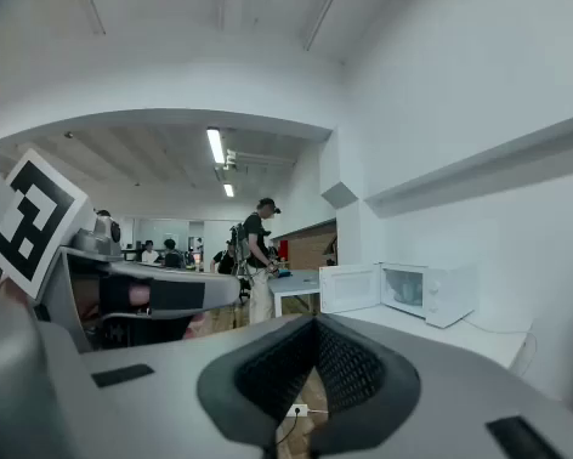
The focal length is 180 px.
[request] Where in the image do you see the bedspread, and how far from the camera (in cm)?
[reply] Not found
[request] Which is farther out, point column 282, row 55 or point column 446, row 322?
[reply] point column 282, row 55
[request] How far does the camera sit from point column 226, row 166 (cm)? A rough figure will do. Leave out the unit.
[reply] 374
